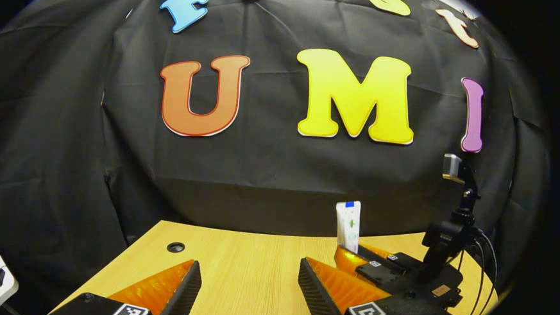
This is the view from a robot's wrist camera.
> Estimate depth: the wooden desktop at (x=243, y=265).
458 millimetres
> Estimate depth: the surface at (x=148, y=181).
623 millimetres
> Estimate depth: the surface at (x=113, y=70).
507 millimetres
> Estimate depth: the surface at (x=303, y=132).
586 millimetres
> Estimate depth: the surface at (x=271, y=94).
580 millimetres
> Estimate depth: the surface at (x=289, y=90).
574 millimetres
> Could you estimate how far the surface at (x=254, y=93) is from the camera?
583 millimetres
